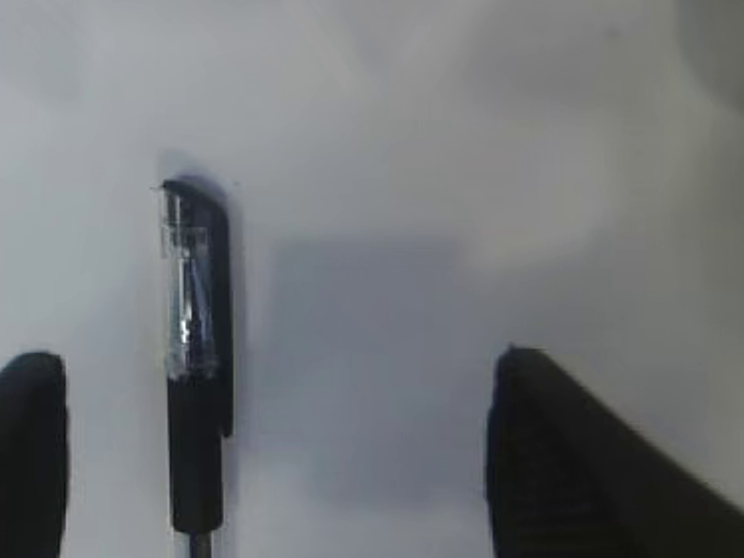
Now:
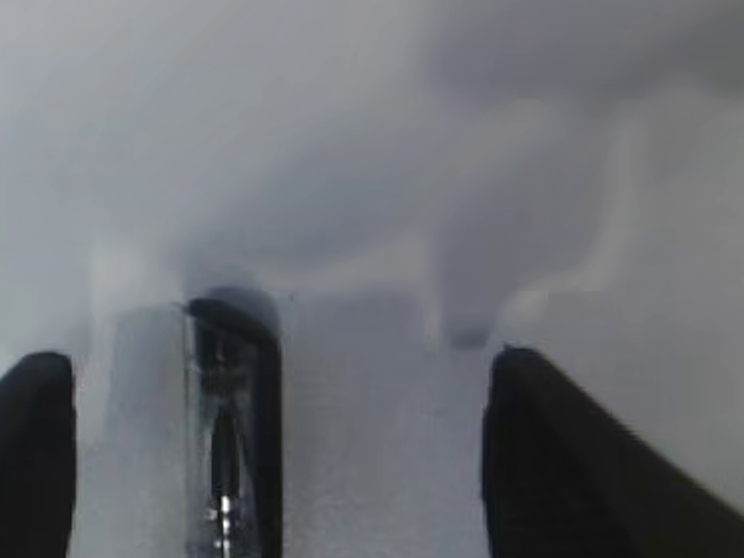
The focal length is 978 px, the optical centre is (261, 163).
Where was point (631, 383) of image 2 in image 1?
[474, 241]
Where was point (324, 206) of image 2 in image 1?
[258, 114]
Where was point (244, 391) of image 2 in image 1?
[203, 245]
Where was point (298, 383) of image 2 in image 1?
[241, 243]
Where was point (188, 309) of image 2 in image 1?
[160, 188]
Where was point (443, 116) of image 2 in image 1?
[341, 51]
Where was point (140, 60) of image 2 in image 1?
[128, 10]
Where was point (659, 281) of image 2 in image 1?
[492, 168]
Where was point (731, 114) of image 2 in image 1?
[537, 50]
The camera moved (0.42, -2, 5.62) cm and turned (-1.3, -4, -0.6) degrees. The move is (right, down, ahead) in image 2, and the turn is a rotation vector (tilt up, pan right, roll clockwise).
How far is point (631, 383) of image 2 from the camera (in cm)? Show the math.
Same point in image 1: (474, 241)
Lens distortion: small
Without the rotation = (474, 241) rotated by (1.3, 4, 0.6) degrees = (546, 223)
Shift in y = 223 - 383 = -160 px
Pixels from centre = 223 - 163 = 60 px
Depth = (focal length * move down - pixels from centre * move ahead) / shift = (978 * (-2) - 60 * 5.62) / (-160) = (-1956 - 337.2) / (-160) = -2293.2 / (-160) = 14.3 cm
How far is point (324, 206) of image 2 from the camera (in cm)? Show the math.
Same point in image 1: (258, 114)
Lens distortion: small
Without the rotation = (258, 114) rotated by (1.3, 4, 0.6) degrees = (327, 92)
Shift in y = 92 - 206 = -114 px
Pixels from centre = 92 - 163 = -71 px
Depth = (focal length * move down - pixels from centre * move ahead) / shift = (978 * (-2) - (-71) * 5.62) / (-114) = (-1956 - (-399.02)) / (-114) = -1556.98 / (-114) = 13.7 cm
